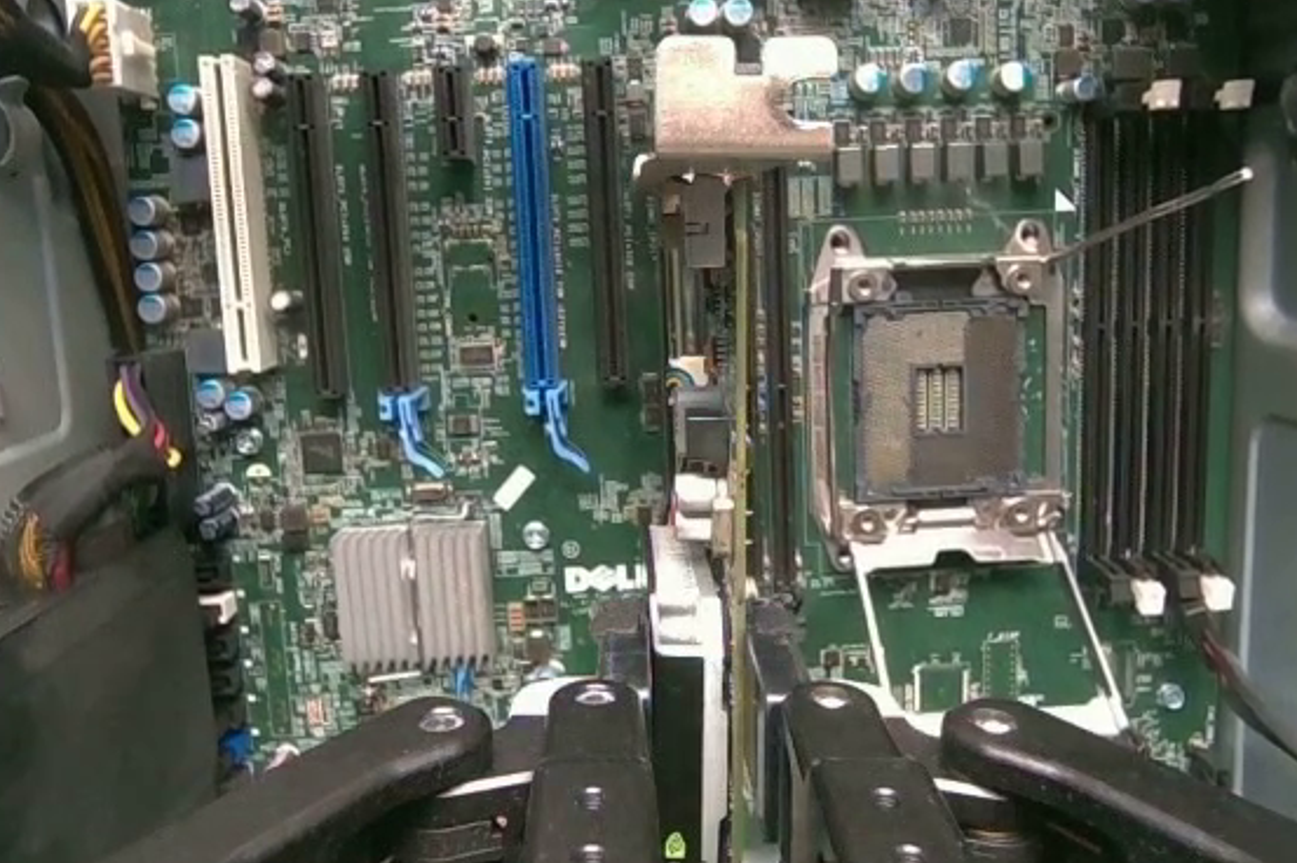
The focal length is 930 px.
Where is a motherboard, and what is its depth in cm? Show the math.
Location: (603, 252)
Endpoints: (140, 306), (1233, 303)
Size in the image = sqrt((1233 - 140)^2 + (306 - 303)^2) = 1093 px
Actual size: about 31.7 cm
Depth = focal length * actual size / size in the image = 930 * 31.7 / 1093 = 27.0 cm
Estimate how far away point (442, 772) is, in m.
0.094
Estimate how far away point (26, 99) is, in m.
0.220
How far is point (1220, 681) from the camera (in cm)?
26.1
